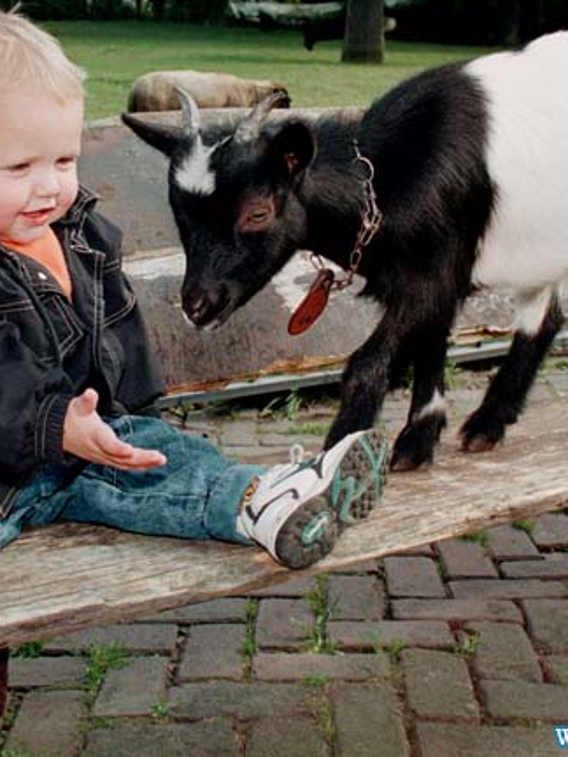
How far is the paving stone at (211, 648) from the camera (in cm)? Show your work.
Endpoints: (180, 657), (246, 657)
True size ≈ 18.3 cm
Apparent size = 246 − 180 = 66 px
Focal length ≈ 1230 px
Distance = focal length × true size ÷ apparent size = 1230 × 18.3 ÷ 66 = 341.0 cm
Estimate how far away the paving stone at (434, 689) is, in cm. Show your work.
Endpoints: (402, 683), (472, 683)
True size ≈ 18.5 cm
Apparent size = 472 − 402 = 70 px
Distance = focal length × true size ÷ apparent size = 1230 × 18.5 ÷ 70 = 325.1 cm
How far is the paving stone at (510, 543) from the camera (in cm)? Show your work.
Endpoints: (487, 545), (535, 545)
True size ≈ 16.2 cm
Apparent size = 535 − 487 = 48 px
Distance = focal length × true size ÷ apparent size = 1230 × 16.2 ÷ 48 = 415.1 cm
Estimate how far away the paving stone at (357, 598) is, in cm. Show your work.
Endpoints: (328, 598), (385, 598)
True size ≈ 17.4 cm
Apparent size = 385 − 328 = 57 px
Distance = focal length × true size ÷ apparent size = 1230 × 17.4 ÷ 57 = 375.5 cm
